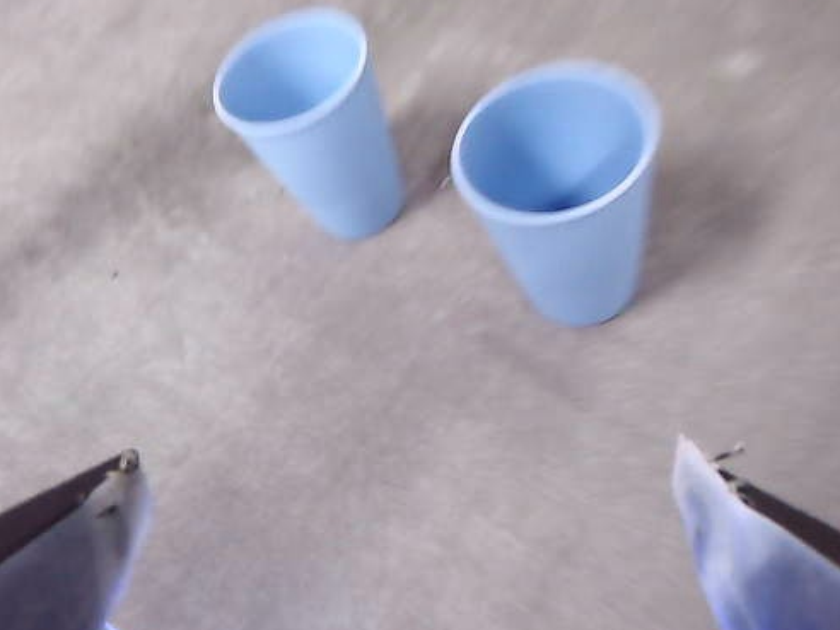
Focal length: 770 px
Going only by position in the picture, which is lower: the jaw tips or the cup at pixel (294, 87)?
The jaw tips are lower in the picture.
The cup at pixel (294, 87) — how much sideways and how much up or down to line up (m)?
Before approaching the cup at pixel (294, 87), the arm must first move 0.068 meters to the left and 0.041 meters up.
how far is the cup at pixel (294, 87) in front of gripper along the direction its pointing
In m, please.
Projected onto the approach axis, the distance from the fingertips to the cup at pixel (294, 87) comes to 0.325 meters.
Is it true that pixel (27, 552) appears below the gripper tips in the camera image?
Yes.
